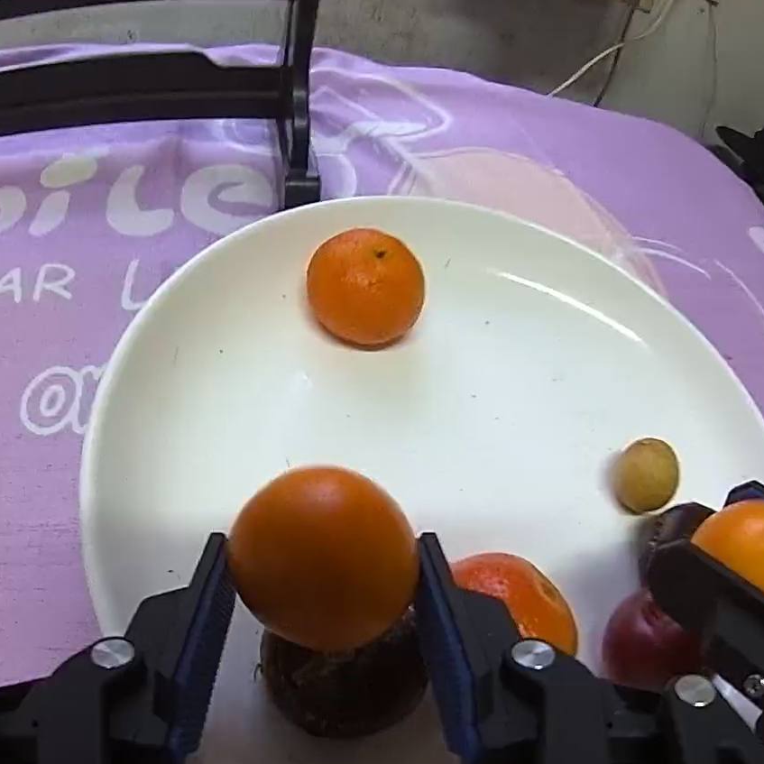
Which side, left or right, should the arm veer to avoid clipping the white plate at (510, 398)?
left
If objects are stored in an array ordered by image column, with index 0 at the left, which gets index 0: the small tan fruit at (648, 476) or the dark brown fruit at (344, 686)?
the dark brown fruit
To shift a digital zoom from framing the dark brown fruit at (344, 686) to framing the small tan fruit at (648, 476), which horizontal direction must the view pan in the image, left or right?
right
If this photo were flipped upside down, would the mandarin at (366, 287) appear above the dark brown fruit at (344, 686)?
no
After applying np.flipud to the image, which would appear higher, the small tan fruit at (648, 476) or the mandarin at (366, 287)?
the small tan fruit
